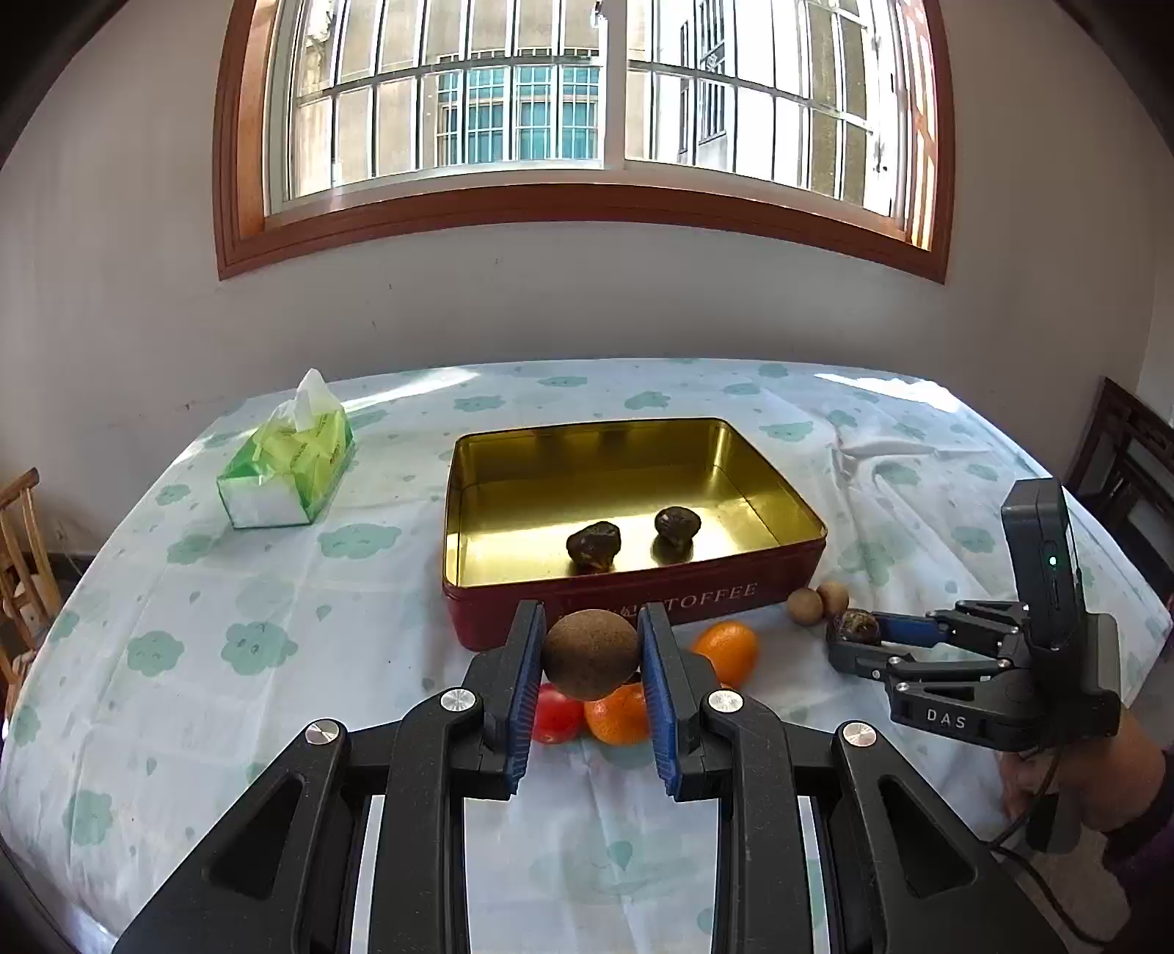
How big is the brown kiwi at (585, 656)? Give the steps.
True size ≈ 2.5 cm
Edge pixels: (556, 686), (624, 618)
Size in pixels = sqrt((624 - 556)^2 + (686 - 618)^2) = 96 px
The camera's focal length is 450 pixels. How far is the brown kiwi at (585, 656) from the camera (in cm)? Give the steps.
Distance = focal length * true size / size in pixels = 450 * 2.5 / 96 = 11.7 cm
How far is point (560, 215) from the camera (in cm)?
63.2
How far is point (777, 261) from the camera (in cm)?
70.7
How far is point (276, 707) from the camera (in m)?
0.19
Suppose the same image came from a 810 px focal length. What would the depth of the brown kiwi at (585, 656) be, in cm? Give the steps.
Distance = focal length * true size / size in pixels = 810 * 2.5 / 96 = 21.1 cm
